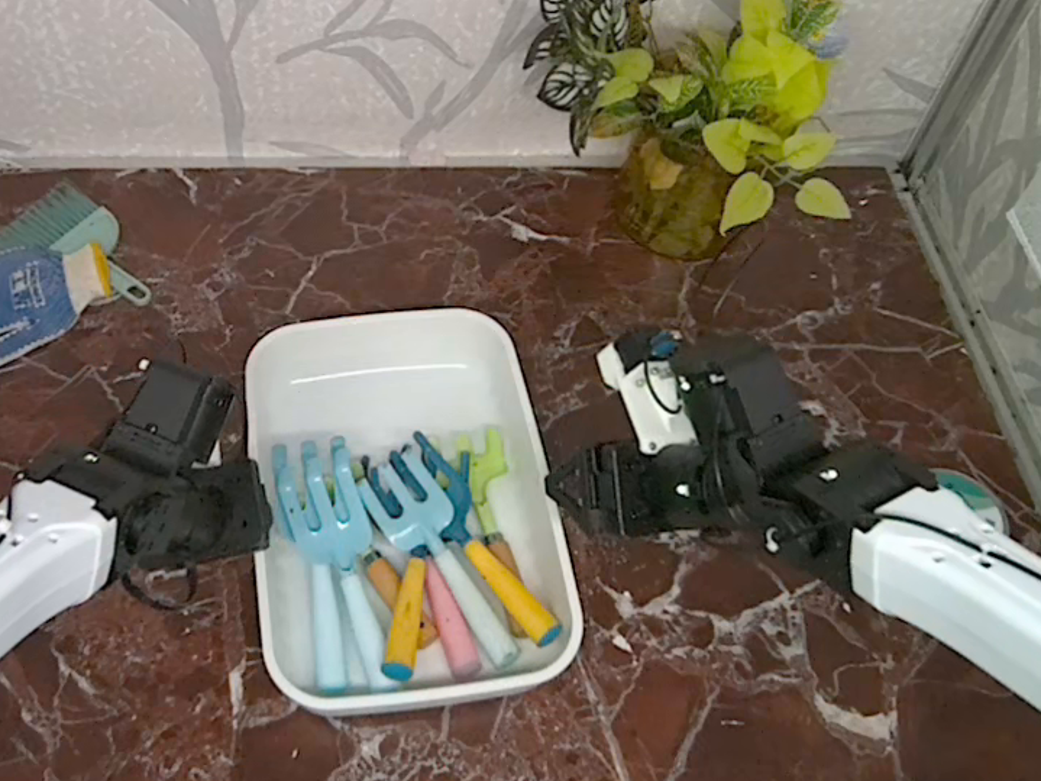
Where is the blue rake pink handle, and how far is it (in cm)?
(461, 660), 85.5 cm
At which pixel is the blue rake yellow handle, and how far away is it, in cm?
(413, 523), 90.9 cm
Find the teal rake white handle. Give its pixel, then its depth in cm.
(491, 623), 86.7 cm
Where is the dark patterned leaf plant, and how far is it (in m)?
(587, 13), 1.057 m
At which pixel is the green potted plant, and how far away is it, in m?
(714, 129), 0.947 m
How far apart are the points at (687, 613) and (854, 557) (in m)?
0.348
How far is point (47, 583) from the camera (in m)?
0.560
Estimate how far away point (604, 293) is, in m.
1.122
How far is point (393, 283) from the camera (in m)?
1.139
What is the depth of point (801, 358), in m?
1.063
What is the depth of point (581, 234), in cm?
116.7
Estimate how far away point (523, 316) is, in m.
1.102
